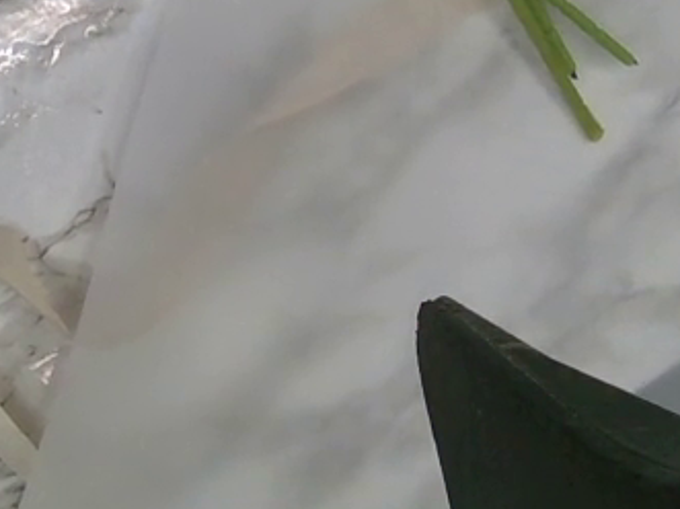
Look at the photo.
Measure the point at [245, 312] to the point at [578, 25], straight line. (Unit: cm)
18.2

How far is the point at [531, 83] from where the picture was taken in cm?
34.4

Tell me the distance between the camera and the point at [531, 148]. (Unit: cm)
35.2

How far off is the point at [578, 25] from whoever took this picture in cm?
34.4

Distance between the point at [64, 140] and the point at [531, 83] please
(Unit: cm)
19.2

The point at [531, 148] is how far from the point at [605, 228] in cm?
5.2

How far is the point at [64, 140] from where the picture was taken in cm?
29.6

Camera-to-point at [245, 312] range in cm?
33.4

